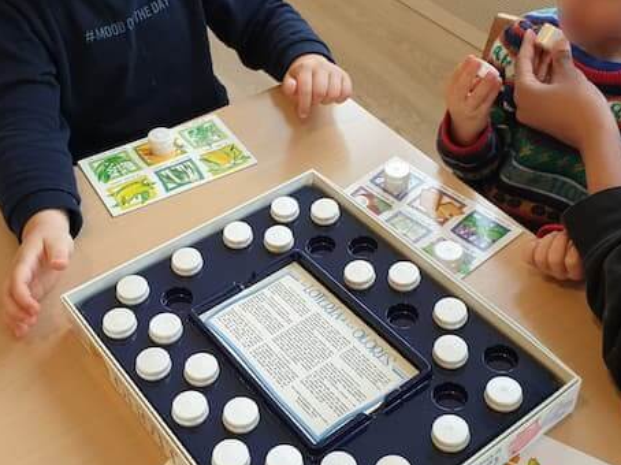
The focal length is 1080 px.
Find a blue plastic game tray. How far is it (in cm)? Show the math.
Location: (360, 435)
Edges: (69, 308), (549, 427)
Size in the image = √((549 - 69)² + (427 - 308)²) = 495 px
Real size ≈ 32.4 cm
Depth = focal length · real size / size in the image = 1080 · 32.4 / 495 = 70.7 cm
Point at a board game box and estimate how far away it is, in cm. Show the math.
Location: (318, 382)
Edges: (80, 287), (510, 456)
Size in the image = √((510 - 80)² + (456 - 287)²) = 462 px
Real size ≈ 30.5 cm
Depth = focal length · real size / size in the image = 1080 · 30.5 / 462 = 71.3 cm
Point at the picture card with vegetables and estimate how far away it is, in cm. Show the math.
Location: (168, 168)
Edges: (92, 188), (242, 144)
Size in the image = √((242 - 92)² + (188 - 144)²) = 156 px
Real size ≈ 13.3 cm
Depth = focal length · real size / size in the image = 1080 · 13.3 / 156 = 92.1 cm
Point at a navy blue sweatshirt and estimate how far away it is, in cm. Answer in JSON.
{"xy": [111, 55], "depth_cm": 105.6}
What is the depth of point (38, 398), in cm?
75.5
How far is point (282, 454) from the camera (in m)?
0.667
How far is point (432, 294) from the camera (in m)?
0.763
